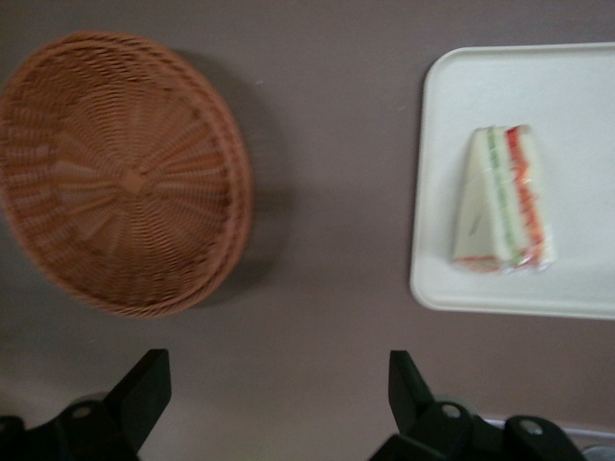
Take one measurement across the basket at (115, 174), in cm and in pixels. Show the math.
Physical size ≈ 28.7 cm
Edge pixels: (126, 35), (126, 314)
Size in the image = 314 - 35 = 279 px
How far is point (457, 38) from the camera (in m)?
0.35
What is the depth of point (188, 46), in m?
0.39
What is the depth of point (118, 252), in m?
0.45
